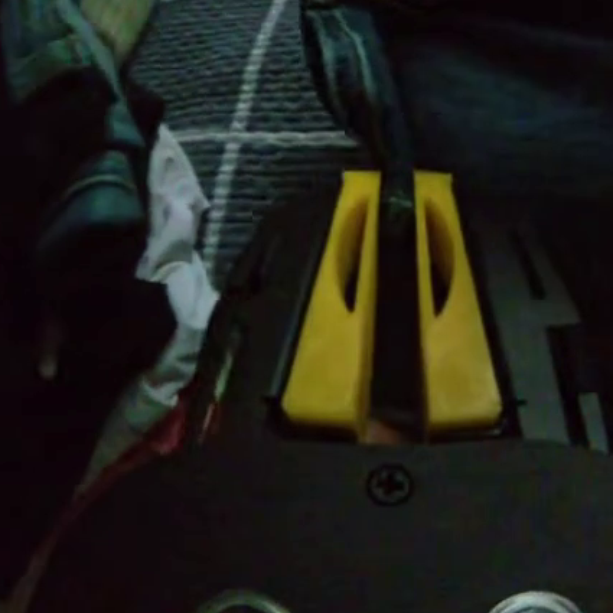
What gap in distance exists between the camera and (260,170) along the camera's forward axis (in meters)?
0.372

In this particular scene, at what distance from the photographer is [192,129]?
0.400m

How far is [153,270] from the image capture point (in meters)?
0.287

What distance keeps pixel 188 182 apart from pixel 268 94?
0.429ft

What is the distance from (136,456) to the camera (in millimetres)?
289

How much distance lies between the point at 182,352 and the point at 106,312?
5.9 centimetres

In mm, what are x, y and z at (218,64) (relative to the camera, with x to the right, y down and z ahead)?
(-111, -261, 404)

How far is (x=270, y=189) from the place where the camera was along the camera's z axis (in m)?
0.367

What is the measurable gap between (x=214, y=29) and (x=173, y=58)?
0.061 meters

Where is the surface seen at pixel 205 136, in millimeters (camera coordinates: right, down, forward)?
(-109, -167, 394)

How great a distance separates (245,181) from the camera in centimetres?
37.5

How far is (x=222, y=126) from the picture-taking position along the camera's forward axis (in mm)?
390

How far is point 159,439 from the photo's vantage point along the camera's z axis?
30.5 cm

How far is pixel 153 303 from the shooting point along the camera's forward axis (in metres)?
0.270

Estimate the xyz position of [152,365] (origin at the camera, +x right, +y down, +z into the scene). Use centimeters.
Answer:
(-10.6, 4.5, 28.2)
